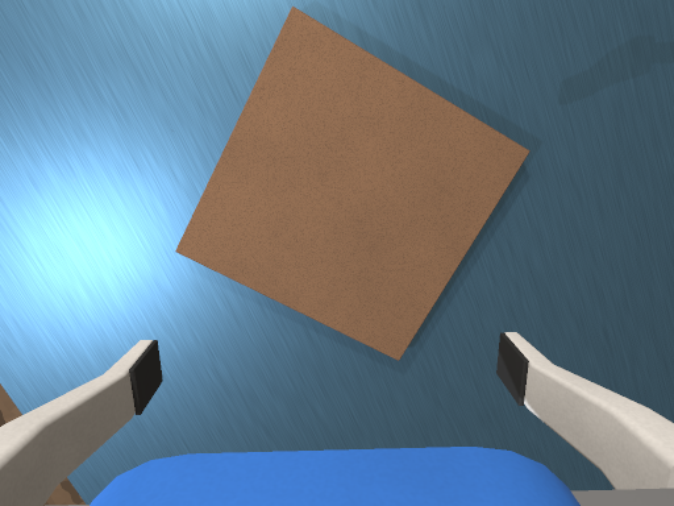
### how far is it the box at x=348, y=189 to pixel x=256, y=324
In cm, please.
Roughly 16.6 centimetres.

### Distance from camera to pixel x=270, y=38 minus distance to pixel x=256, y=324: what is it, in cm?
-6.3 centimetres, approximately.

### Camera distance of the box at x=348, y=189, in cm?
38.9 centimetres.

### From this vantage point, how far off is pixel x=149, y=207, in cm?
It's roughly 40.9 centimetres from the lens.

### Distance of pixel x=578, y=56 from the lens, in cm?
39.5 centimetres from the camera.

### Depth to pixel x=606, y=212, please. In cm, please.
About 43.2 centimetres from the camera.

